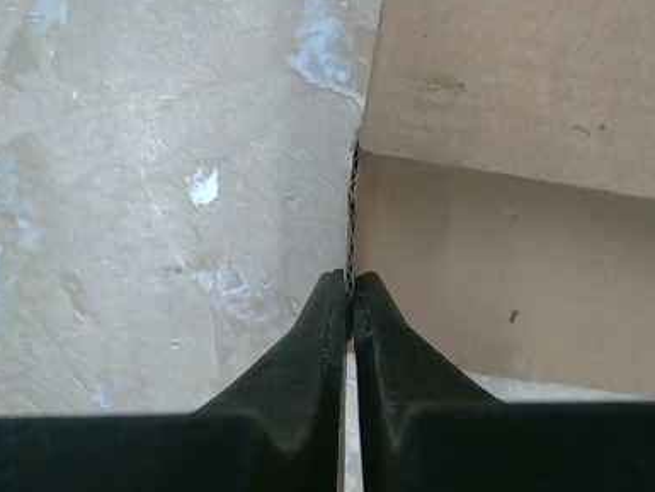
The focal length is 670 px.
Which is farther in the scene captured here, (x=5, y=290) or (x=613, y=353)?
(x=5, y=290)

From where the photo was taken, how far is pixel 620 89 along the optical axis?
100mm

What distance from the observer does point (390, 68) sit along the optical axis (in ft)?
0.344

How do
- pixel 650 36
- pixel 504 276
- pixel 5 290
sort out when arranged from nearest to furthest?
pixel 650 36 < pixel 504 276 < pixel 5 290

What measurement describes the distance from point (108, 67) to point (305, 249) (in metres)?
0.069

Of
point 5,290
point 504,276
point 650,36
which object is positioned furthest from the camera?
point 5,290

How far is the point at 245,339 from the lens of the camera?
0.621 ft

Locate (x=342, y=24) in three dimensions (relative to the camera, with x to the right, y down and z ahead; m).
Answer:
(0.004, -0.054, 0.160)

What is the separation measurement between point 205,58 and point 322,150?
3.7 centimetres

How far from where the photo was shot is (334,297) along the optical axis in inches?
4.84

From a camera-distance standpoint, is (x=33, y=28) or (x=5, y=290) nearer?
(x=33, y=28)

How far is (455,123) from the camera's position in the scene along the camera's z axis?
10.5 cm

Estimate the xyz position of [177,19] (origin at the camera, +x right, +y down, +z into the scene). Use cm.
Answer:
(-3.7, -5.6, 16.4)

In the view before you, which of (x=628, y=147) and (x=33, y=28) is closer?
(x=628, y=147)

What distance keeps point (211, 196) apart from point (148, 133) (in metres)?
0.023

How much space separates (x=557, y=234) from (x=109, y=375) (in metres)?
0.130

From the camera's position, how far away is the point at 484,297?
0.547 feet

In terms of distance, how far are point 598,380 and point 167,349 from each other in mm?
117

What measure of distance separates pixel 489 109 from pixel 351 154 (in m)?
0.069

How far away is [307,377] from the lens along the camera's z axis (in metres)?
0.089

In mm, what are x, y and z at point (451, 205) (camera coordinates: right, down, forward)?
(30, -10, 159)

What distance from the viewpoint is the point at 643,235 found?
15.5cm

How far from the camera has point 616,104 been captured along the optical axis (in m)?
0.101
